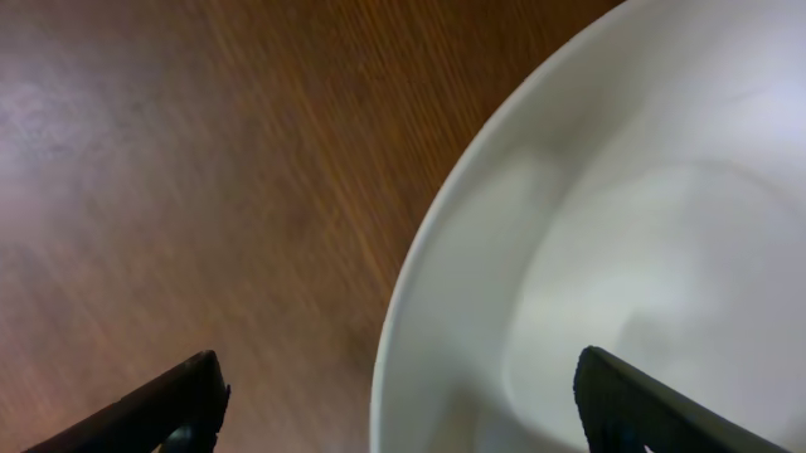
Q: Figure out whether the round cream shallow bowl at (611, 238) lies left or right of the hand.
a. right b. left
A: a
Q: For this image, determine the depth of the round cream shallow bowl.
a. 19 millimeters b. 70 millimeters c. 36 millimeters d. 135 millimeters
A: d
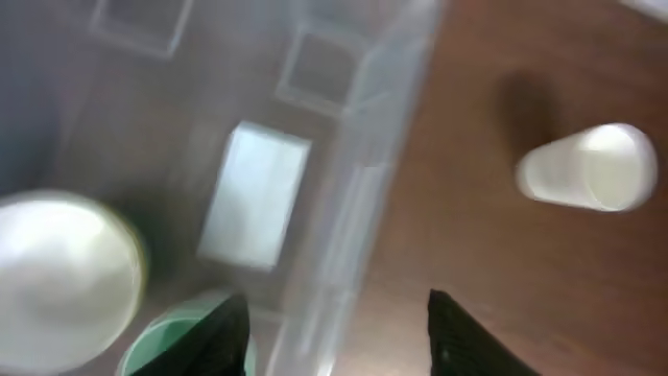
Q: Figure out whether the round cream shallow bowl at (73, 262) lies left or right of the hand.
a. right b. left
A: b
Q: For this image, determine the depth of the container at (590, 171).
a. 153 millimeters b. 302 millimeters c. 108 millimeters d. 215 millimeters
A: b
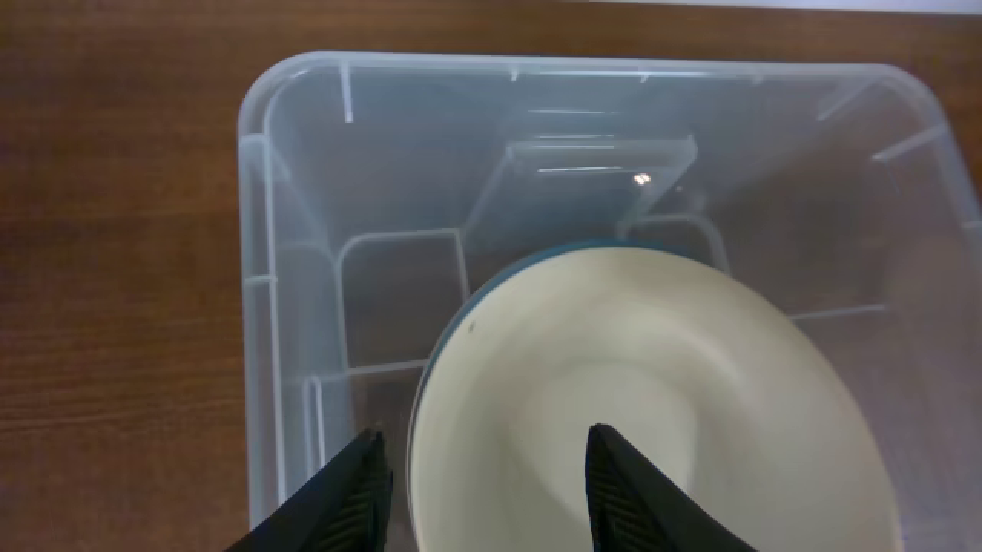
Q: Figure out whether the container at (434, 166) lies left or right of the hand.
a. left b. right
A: a
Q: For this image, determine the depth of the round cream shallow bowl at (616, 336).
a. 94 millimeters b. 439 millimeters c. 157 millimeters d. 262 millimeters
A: d
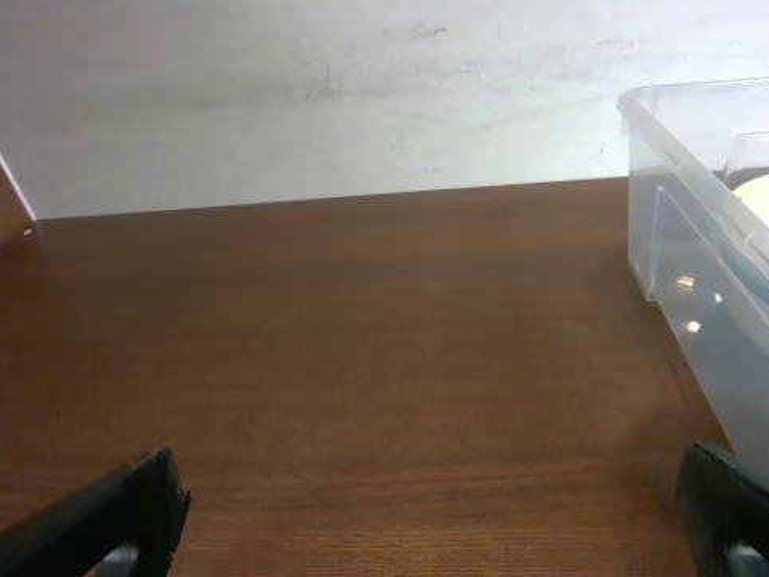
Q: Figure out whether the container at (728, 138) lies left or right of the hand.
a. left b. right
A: b
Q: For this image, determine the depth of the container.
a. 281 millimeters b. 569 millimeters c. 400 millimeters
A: c
